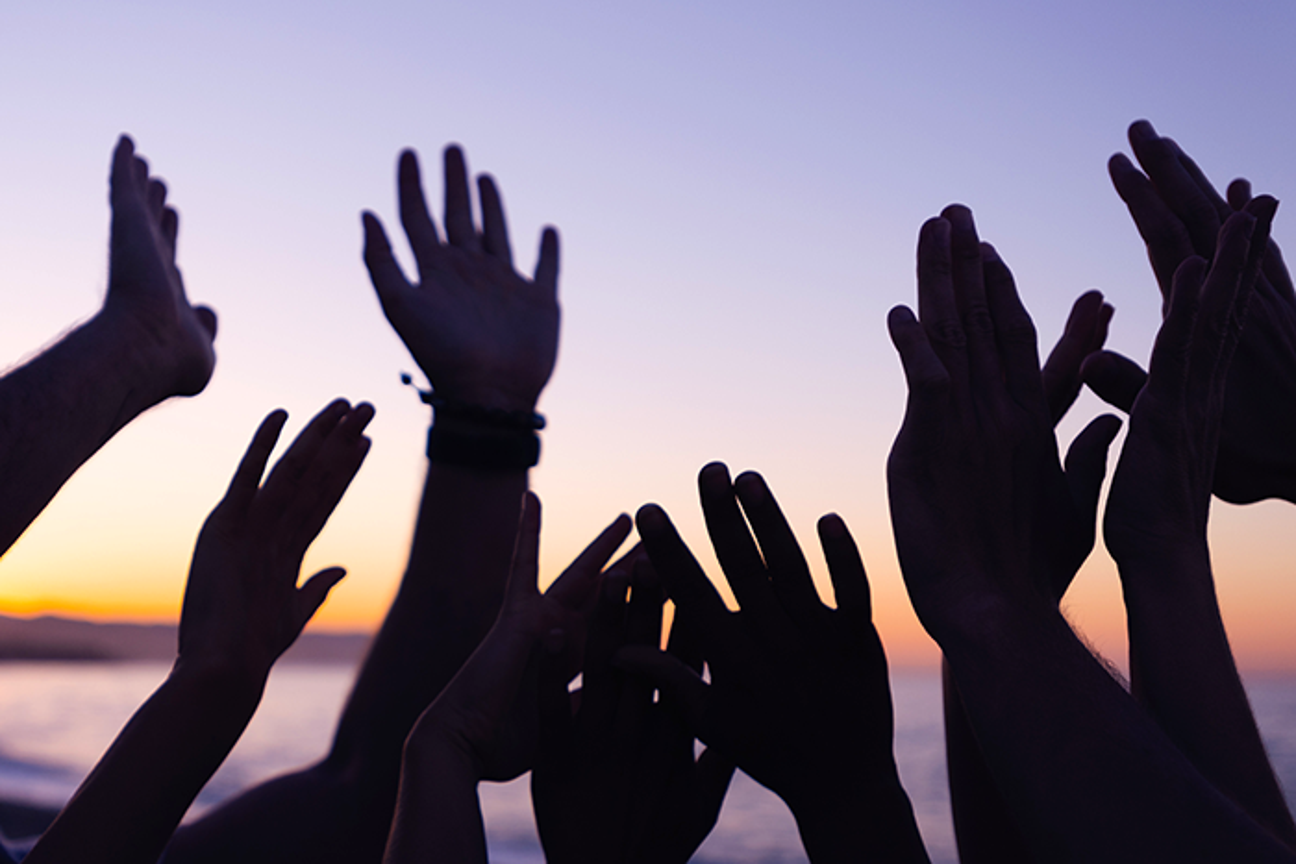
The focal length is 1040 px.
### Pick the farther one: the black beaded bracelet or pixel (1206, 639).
black beaded bracelet

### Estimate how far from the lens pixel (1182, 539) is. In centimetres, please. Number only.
40.6

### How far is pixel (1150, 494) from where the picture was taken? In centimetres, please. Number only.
40.6

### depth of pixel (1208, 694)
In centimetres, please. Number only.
39.0

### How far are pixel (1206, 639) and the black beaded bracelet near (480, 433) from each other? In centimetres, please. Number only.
37.9

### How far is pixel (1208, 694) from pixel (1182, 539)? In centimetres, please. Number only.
5.9

